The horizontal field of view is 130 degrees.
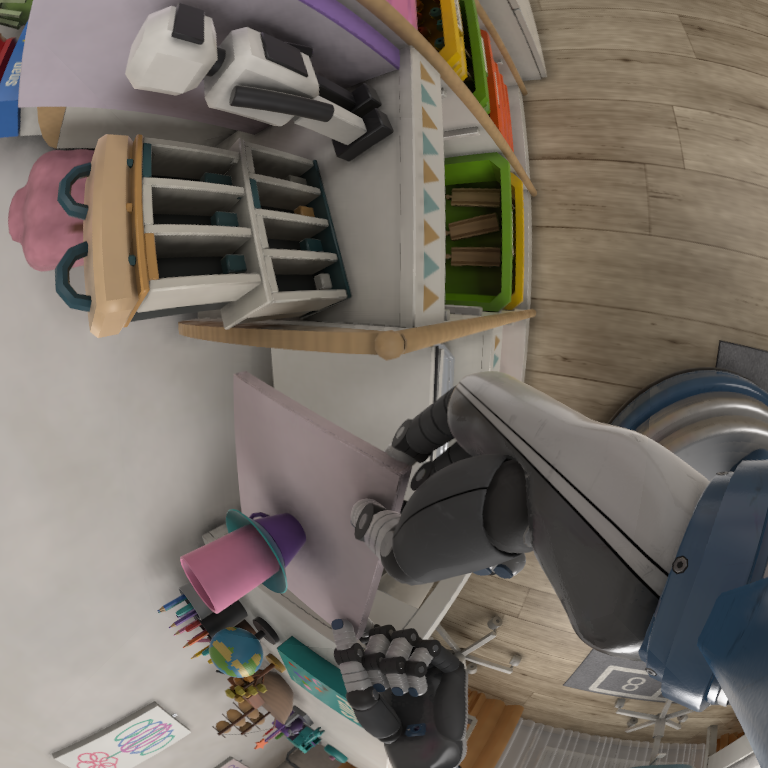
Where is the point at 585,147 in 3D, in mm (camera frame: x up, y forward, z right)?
(601, 606, 512)

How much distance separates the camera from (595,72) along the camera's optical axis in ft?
1.643

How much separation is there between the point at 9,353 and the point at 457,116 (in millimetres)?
741

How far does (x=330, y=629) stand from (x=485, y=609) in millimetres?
998

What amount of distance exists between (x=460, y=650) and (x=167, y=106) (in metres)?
1.793

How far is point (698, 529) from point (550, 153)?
95.4 centimetres

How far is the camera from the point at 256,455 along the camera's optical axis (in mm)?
307

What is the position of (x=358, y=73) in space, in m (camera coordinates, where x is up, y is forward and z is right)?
(0.317, 0.243, -0.026)

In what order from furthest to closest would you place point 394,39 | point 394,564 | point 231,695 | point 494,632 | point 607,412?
1. point 494,632
2. point 607,412
3. point 231,695
4. point 394,39
5. point 394,564

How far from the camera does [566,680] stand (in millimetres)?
939

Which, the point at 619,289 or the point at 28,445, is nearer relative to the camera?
the point at 28,445

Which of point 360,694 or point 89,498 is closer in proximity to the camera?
point 360,694

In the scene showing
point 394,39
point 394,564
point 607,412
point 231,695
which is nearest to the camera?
point 394,564

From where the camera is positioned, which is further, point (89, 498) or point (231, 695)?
point (231, 695)

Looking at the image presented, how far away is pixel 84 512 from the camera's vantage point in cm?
39.2

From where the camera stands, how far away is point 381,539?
0.154 meters

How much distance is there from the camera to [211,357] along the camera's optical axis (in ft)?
1.950

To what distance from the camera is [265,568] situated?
0.242 m

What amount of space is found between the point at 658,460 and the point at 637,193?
891mm

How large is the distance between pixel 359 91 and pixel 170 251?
0.236m

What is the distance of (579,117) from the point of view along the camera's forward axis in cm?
58.3

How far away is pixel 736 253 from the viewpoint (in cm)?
45.1

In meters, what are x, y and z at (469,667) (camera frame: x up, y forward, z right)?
(-1.361, 1.192, 0.411)
